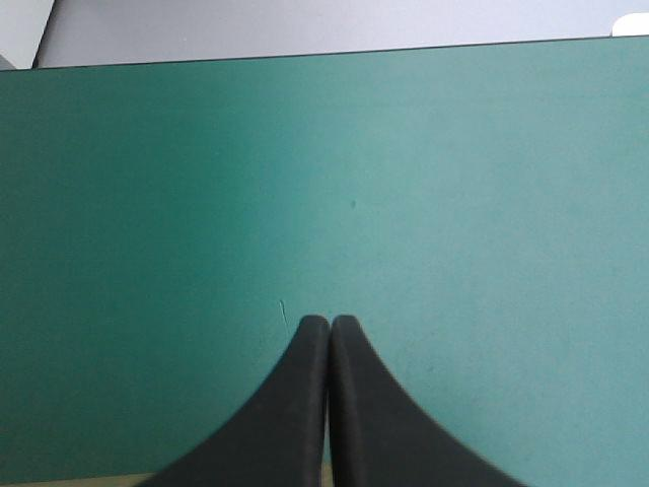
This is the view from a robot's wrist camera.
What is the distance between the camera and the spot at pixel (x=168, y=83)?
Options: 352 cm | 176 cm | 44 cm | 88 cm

44 cm

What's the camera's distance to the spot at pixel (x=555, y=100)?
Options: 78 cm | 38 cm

38 cm

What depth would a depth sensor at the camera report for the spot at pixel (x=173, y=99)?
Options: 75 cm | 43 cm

43 cm

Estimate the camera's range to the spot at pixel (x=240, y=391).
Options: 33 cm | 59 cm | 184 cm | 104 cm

33 cm

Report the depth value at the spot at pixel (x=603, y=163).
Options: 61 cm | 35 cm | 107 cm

35 cm

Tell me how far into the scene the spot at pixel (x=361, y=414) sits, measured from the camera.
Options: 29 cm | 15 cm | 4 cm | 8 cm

8 cm

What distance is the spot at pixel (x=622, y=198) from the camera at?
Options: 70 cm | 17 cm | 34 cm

34 cm

